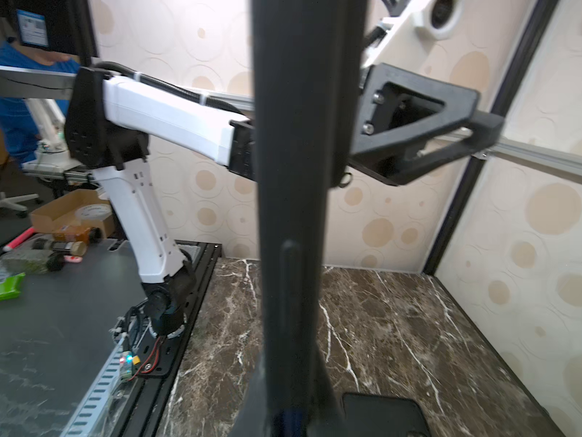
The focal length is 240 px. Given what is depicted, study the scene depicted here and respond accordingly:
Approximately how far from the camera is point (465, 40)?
59.7 centimetres

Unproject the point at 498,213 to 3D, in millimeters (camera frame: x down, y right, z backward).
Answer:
(-13, 552, -652)

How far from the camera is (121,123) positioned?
30.7cm

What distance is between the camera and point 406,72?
0.525ft

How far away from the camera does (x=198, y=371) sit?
3.46 inches

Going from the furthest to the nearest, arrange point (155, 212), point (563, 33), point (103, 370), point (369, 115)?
1. point (563, 33)
2. point (103, 370)
3. point (155, 212)
4. point (369, 115)

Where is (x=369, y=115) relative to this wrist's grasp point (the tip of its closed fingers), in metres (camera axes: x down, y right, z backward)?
(-0.119, 0.058, -0.082)

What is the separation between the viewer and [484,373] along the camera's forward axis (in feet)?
1.76

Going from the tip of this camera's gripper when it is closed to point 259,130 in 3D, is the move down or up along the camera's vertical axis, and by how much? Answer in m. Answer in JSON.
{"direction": "up", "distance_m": 0.063}

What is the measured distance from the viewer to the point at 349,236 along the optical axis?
81.6cm

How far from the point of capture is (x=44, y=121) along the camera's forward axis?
0.93 m

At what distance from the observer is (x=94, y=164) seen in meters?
0.32

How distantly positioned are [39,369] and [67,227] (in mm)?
410

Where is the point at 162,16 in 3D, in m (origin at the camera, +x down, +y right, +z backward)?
(-0.424, -0.289, -0.544)

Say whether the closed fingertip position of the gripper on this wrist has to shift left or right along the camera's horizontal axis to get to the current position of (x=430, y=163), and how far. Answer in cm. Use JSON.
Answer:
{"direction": "right", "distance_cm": 9.9}

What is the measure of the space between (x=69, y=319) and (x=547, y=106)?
1.13 metres

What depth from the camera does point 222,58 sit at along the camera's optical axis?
0.58 m

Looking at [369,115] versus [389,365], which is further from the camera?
[369,115]

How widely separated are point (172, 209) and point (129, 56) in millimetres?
375

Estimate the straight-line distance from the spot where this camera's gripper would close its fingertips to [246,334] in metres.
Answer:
0.49

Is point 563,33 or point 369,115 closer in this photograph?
point 369,115

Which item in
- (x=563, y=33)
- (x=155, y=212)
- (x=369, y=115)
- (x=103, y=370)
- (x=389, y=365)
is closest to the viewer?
(x=389, y=365)

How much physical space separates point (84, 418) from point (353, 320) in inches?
20.75

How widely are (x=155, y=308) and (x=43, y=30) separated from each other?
0.74 meters

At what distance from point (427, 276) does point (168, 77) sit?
935 millimetres

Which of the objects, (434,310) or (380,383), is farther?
(434,310)

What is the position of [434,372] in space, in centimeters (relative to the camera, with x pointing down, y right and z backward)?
(30.5, 30.4, -52.2)
